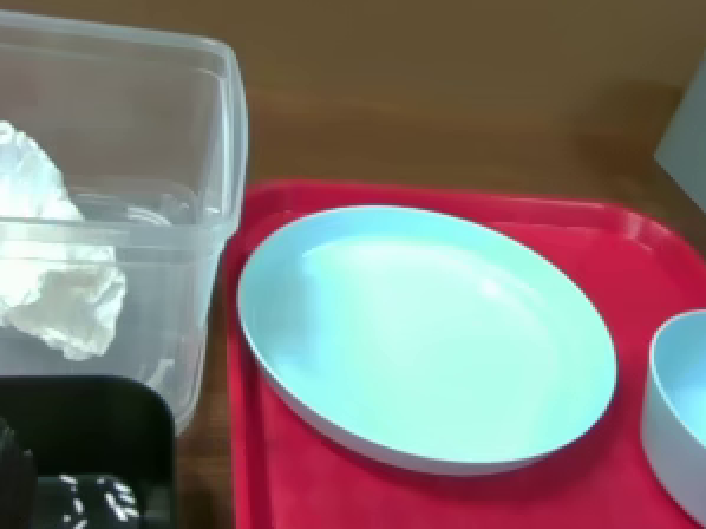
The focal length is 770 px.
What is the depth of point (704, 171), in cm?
57.6
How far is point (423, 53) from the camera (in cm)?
63.4
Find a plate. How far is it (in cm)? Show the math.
Location: (430, 341)
Endpoints: (242, 280), (607, 402)
Span in pixels = √((607 - 242)² + (402 - 280)²) = 385 px
Real span ≈ 18.1 cm
Distance from the camera = focal length · real span / span in pixels = 770 · 18.1 / 385 = 36.2 cm
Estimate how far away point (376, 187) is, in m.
0.482
